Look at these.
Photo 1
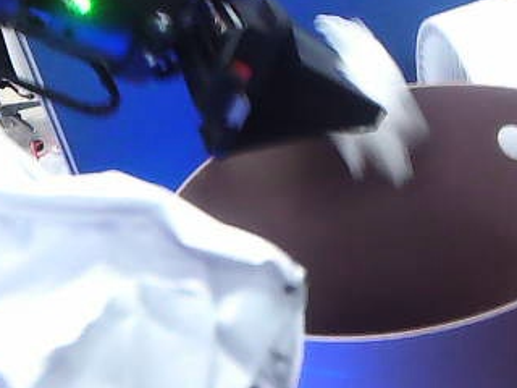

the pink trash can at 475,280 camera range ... 17.5 inches.
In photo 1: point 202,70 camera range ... 10.2 inches.
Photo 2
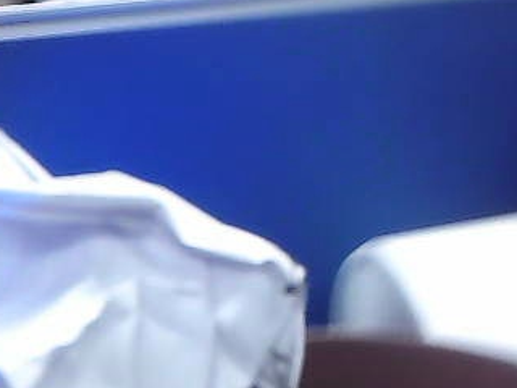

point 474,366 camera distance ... 11.1 inches.
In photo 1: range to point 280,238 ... 16.6 inches.
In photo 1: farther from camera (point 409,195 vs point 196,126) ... Point 196,126.
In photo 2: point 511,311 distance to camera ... 15.4 inches.
